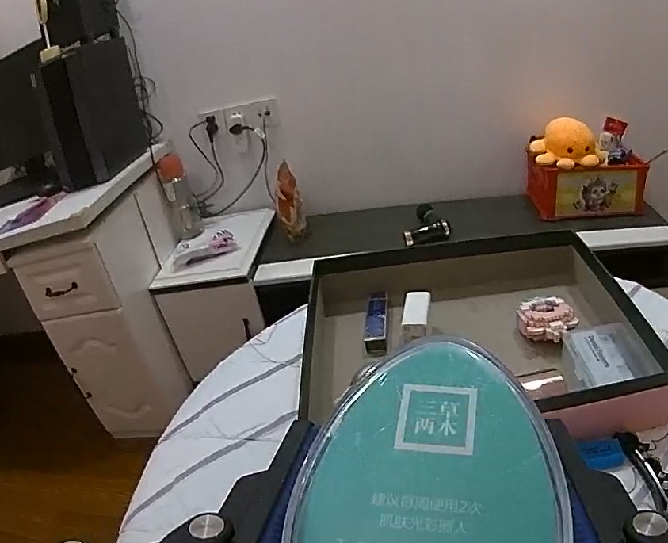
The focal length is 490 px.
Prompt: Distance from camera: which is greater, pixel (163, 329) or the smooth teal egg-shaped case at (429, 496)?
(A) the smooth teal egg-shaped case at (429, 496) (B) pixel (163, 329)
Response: (B) pixel (163, 329)

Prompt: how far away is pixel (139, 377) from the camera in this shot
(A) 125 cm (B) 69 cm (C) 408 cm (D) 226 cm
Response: (A) 125 cm

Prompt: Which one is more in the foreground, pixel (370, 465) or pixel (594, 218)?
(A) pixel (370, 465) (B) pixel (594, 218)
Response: (A) pixel (370, 465)

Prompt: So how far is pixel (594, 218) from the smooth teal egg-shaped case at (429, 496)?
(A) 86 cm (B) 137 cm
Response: (B) 137 cm

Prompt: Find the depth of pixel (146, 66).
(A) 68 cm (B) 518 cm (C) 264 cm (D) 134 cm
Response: (D) 134 cm

